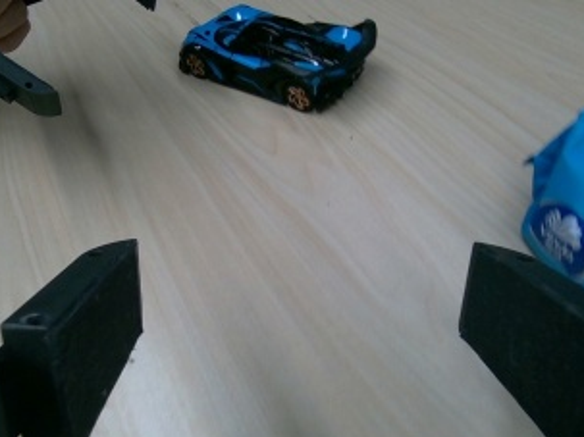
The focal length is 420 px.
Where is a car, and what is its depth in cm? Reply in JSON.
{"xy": [290, 62], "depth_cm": 27.1}
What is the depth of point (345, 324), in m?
0.191
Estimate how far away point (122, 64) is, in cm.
34.7
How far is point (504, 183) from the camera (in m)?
0.226
